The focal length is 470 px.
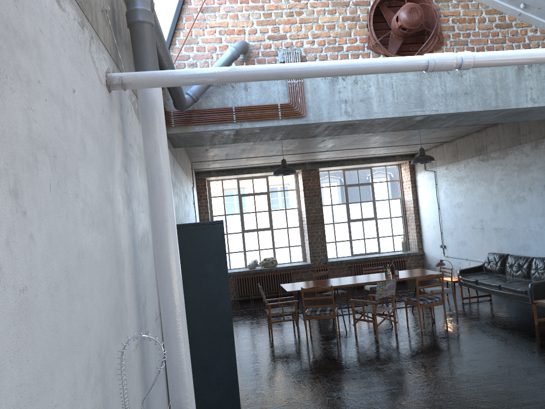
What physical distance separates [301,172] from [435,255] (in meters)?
4.69

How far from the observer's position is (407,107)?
243 inches

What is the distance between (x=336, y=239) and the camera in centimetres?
1531

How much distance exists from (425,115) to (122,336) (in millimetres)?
5080

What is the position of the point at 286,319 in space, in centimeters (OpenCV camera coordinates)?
(27, 220, 902)

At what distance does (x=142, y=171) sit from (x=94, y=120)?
142 centimetres

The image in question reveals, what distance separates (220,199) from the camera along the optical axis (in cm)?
1494

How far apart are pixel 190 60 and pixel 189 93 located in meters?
0.63

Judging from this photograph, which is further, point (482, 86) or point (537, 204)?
point (537, 204)

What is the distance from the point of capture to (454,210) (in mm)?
12619

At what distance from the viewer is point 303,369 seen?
275 inches

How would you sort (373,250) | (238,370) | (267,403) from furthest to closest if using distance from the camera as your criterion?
1. (373,250)
2. (238,370)
3. (267,403)

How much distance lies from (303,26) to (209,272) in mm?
3401

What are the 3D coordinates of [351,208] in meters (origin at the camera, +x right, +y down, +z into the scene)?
(2.56, 0.13, 15.41)

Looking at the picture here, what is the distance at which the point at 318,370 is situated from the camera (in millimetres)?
6854

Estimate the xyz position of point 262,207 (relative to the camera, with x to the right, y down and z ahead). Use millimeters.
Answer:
(-315, 94, 15082)

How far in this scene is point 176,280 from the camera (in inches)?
113

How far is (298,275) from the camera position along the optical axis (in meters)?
14.3

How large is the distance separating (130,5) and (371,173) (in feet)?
43.5

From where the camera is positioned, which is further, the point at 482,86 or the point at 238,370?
the point at 238,370

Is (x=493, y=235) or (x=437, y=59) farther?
(x=493, y=235)

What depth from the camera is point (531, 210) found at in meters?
9.51

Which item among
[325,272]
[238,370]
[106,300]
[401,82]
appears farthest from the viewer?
[325,272]
